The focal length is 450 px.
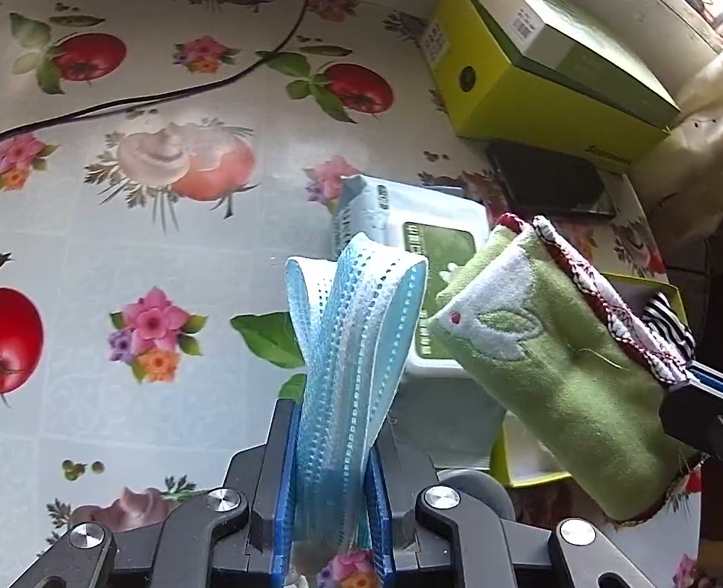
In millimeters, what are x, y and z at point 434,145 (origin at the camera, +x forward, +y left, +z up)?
(380, -66, 133)

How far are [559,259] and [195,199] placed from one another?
0.234 m

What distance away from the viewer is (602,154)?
450mm

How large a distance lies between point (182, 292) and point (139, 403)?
0.073 metres

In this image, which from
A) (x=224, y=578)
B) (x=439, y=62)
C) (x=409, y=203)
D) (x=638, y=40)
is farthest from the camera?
(x=638, y=40)

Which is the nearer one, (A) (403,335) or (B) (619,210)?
(A) (403,335)

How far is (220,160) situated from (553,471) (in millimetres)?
333

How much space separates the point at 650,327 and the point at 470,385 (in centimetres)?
27.2

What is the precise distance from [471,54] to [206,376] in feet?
1.140

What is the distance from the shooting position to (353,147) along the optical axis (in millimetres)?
345

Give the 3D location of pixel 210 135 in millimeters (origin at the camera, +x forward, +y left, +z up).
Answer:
(303, 111, 119)

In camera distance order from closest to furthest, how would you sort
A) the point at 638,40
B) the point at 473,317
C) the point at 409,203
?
1. the point at 473,317
2. the point at 409,203
3. the point at 638,40

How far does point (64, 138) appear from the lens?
26.0 centimetres

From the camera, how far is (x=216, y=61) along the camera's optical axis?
13.17 inches

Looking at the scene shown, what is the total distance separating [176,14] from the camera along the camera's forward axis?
0.343 m

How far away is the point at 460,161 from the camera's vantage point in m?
0.384

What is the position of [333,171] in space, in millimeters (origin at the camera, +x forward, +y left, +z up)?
(328, 20, 93)

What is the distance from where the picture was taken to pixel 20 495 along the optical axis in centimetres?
17.6

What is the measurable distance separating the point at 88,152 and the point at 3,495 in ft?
0.778

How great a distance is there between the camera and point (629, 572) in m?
0.054

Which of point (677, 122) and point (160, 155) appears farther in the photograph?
point (677, 122)

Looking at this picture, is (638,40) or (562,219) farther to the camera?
(638,40)

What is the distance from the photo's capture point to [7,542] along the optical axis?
0.532ft
